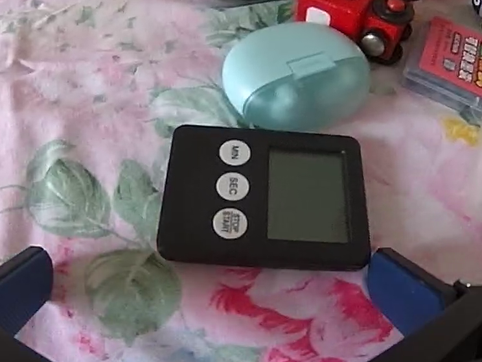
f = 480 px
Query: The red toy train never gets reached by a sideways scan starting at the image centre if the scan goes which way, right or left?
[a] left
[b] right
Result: [a]
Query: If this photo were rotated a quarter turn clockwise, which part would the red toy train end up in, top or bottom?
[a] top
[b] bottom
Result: [b]
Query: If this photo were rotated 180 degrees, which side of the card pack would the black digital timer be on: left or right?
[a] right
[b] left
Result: [a]
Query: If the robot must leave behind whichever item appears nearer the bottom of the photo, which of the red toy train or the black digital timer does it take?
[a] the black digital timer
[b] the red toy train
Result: [b]
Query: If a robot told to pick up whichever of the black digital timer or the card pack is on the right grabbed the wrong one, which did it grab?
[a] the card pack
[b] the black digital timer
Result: [b]
